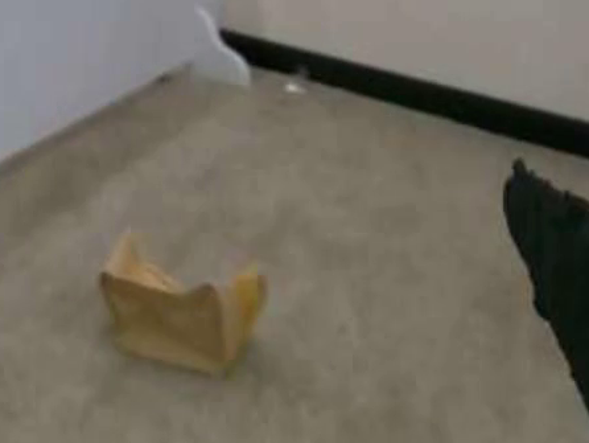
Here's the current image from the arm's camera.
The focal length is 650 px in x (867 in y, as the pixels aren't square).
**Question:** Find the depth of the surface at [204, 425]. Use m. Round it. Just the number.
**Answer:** 0.61

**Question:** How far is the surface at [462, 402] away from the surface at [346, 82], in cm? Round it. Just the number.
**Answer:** 75

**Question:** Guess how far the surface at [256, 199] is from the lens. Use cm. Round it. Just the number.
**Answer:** 96

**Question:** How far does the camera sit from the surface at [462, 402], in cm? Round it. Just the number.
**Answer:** 68

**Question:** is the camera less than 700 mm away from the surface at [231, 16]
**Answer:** no

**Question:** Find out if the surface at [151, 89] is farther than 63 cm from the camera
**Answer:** yes

